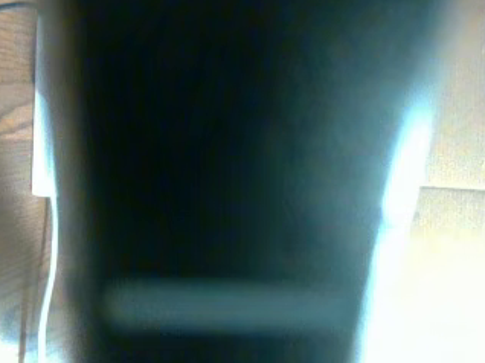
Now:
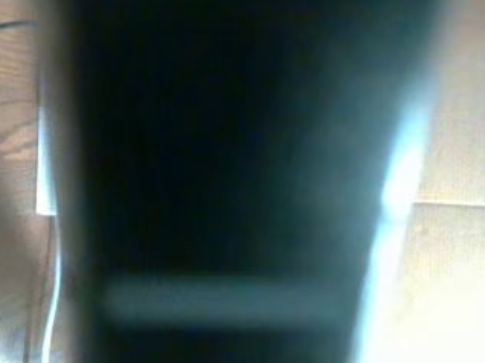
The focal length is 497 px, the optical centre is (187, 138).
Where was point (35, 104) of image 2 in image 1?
[30, 85]
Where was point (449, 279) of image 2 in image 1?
[440, 262]
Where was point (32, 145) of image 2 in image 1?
[28, 126]
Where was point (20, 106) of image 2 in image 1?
[15, 86]
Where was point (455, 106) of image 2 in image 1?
[450, 90]
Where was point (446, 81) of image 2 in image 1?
[441, 65]
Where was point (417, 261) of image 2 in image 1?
[409, 244]
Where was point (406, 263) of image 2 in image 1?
[398, 245]
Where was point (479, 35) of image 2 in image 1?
[475, 20]
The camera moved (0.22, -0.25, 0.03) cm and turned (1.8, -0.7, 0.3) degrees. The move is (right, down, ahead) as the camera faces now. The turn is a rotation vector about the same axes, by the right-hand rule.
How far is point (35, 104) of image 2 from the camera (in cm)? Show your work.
In image 1: (30, 85)
Lens distortion: small
Without the rotation = (30, 85) rotated by (-1.8, 0.7, -0.3) degrees = (37, 102)
Disparity in x = 37 - 35 = 2 px, too small to triangulate
Depth ~ 55.2 cm
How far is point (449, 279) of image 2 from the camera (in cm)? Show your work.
In image 1: (440, 262)
Lens distortion: small
Without the rotation = (440, 262) rotated by (-1.8, 0.7, -0.3) degrees = (451, 278)
Disparity in x = 451 - 449 = 2 px, too small to triangulate
Depth ~ 81.0 cm
